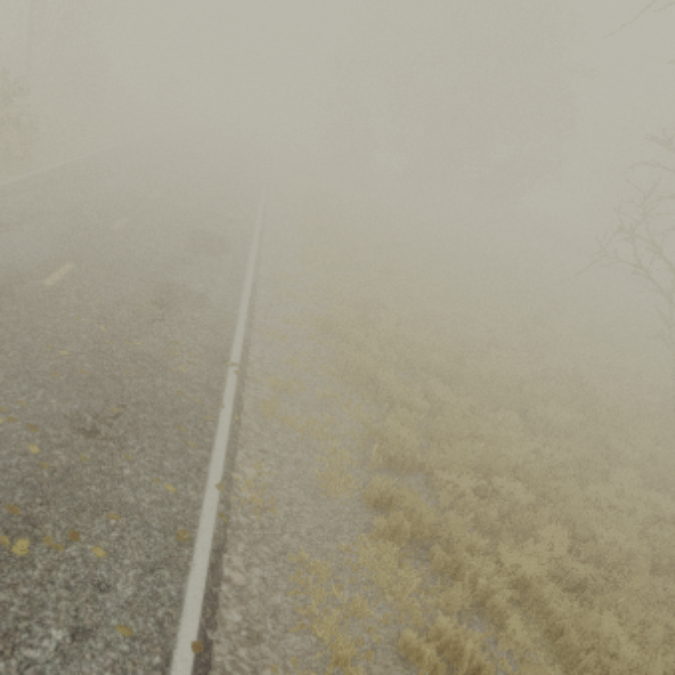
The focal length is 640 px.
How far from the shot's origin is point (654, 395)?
61.0 ft

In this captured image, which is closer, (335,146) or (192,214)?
(192,214)

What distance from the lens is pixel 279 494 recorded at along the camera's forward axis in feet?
26.0

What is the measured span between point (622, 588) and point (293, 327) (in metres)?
7.93

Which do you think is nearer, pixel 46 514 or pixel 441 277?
pixel 46 514

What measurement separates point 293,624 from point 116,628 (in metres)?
1.83

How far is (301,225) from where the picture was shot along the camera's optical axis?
2408 centimetres

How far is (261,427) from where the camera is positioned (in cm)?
938

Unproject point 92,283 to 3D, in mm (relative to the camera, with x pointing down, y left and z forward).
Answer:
(-1030, 4713, 11732)

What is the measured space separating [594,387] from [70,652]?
1433 cm

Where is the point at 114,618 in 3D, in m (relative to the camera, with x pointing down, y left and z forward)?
(2.38, 1.88, 4.94)

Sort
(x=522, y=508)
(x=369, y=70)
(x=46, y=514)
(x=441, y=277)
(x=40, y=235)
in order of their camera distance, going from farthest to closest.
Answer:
(x=369, y=70) > (x=441, y=277) > (x=40, y=235) > (x=522, y=508) > (x=46, y=514)

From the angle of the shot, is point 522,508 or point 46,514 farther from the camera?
point 522,508

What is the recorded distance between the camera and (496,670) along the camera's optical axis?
649cm

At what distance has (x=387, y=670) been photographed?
5.89 metres

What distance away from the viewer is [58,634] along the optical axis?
455 cm

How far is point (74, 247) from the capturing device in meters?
13.3

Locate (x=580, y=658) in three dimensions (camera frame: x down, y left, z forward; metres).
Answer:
(3.52, -2.59, 7.22)

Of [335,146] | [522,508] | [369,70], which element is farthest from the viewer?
[369,70]
